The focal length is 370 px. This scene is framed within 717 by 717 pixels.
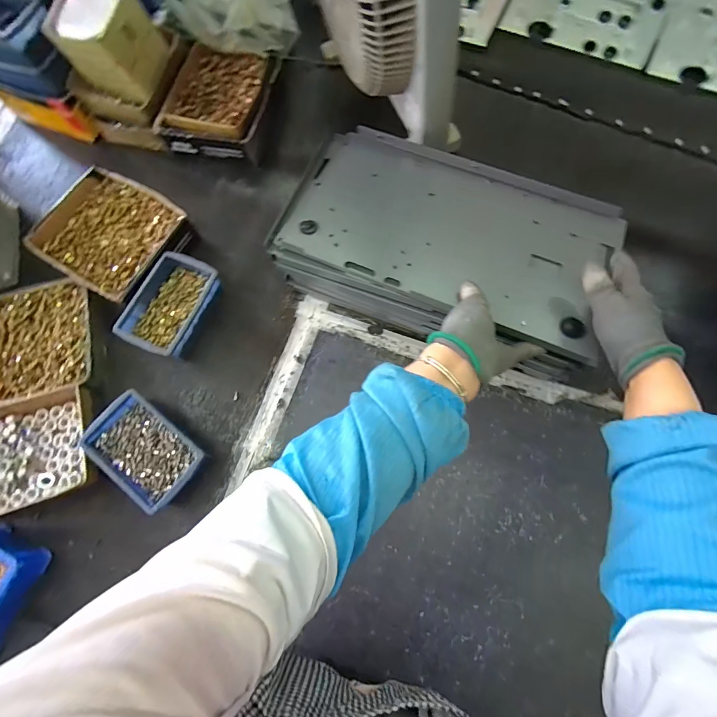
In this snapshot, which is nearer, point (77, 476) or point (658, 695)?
point (658, 695)

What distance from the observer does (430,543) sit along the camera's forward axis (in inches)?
18.80

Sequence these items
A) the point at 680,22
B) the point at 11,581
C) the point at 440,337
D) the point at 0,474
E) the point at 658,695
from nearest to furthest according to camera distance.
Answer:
the point at 658,695 → the point at 440,337 → the point at 11,581 → the point at 0,474 → the point at 680,22

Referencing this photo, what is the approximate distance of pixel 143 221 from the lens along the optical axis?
59.7 centimetres

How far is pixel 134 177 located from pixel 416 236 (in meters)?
0.574

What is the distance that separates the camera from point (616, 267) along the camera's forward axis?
1.454 feet

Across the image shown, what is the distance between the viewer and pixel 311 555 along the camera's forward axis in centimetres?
25.3

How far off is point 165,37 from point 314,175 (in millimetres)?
397

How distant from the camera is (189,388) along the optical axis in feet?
1.774

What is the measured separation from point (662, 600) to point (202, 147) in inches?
32.28

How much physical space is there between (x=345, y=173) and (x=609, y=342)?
0.405 m

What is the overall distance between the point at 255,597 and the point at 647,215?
0.794 meters

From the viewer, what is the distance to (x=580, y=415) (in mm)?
517

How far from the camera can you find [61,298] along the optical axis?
0.550 m

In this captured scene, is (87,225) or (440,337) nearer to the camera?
(440,337)

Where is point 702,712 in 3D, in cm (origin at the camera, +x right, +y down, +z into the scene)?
(19.1, 19.7, 20.5)

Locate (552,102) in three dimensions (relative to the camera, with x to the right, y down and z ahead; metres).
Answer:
(0.367, -0.484, 0.694)

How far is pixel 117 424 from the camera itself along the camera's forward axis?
49.2 cm

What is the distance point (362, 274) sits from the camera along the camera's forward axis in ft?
1.543

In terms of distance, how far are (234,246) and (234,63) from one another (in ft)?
1.146

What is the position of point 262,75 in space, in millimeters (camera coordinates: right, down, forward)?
(-166, -492, 638)

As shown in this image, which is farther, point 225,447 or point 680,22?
point 680,22

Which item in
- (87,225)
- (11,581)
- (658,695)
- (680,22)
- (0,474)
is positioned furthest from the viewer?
(680,22)
